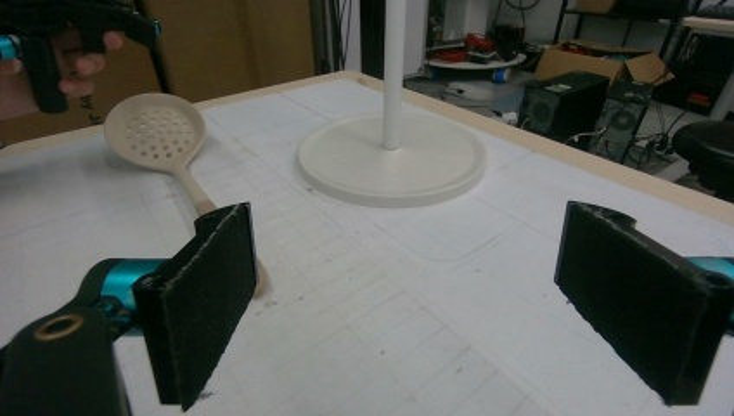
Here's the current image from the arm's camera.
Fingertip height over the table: 12.7 cm
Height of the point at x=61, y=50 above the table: 12.7 cm
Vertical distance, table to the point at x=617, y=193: 0.0 cm
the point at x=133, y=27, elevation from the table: 14.3 cm
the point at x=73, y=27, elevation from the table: 14.5 cm
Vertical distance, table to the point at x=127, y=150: 2.4 cm
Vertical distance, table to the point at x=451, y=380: 0.0 cm
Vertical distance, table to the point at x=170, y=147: 1.6 cm
